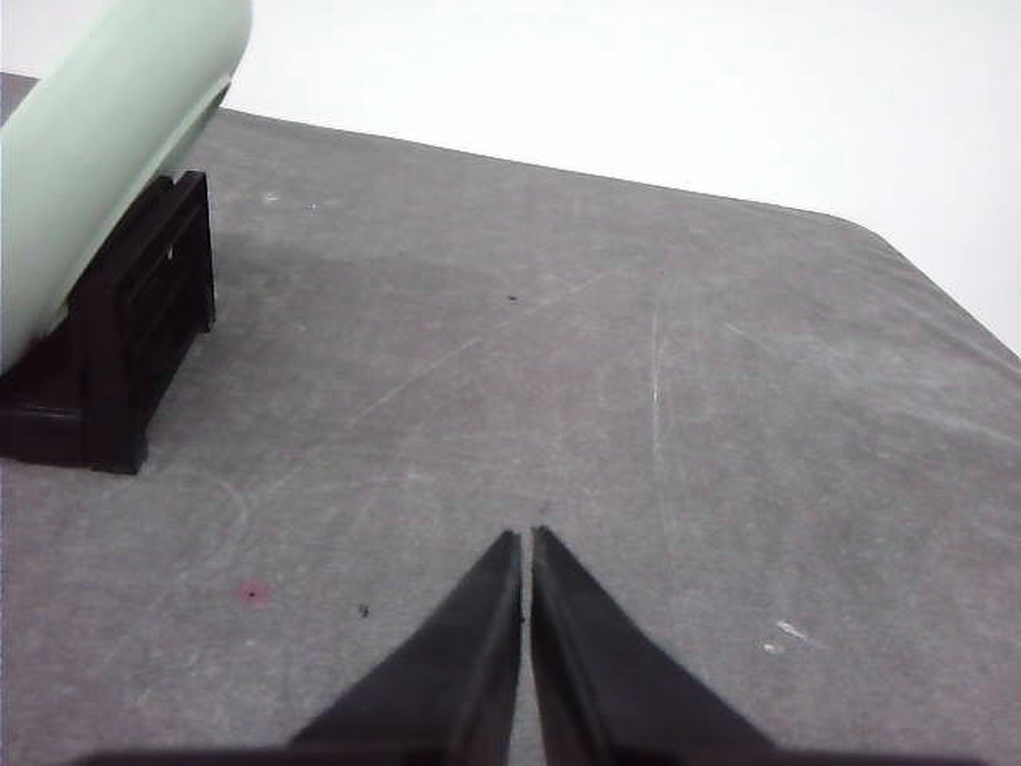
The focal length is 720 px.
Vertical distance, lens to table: 0.20 meters
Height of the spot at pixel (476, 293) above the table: 0.00 meters
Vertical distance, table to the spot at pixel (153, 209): 0.08 meters
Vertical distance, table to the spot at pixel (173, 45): 0.15 meters
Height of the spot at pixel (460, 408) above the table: 0.00 meters
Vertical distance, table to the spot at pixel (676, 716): 0.15 meters
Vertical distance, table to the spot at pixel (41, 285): 0.09 meters
